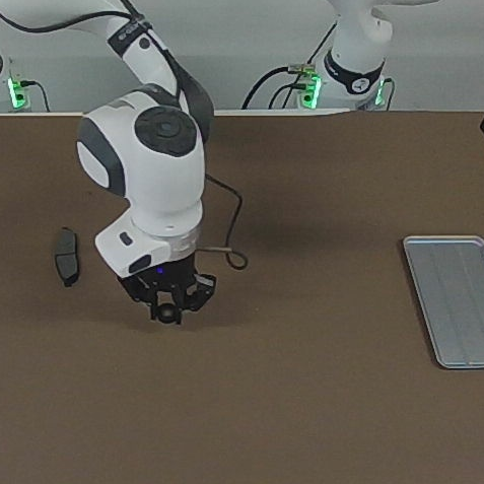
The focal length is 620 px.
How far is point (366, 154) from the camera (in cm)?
118.2
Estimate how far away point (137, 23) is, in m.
0.773
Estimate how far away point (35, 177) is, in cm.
114.7
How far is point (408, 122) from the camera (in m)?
1.232
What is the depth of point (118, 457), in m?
0.854
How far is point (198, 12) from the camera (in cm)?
178.2
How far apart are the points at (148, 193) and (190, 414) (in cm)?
36.9
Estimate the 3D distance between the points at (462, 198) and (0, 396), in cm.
86.0
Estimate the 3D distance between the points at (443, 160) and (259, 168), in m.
0.351
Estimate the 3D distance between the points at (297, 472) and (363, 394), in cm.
15.7
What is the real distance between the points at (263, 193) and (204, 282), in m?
0.344
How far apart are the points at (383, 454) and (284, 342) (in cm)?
20.6
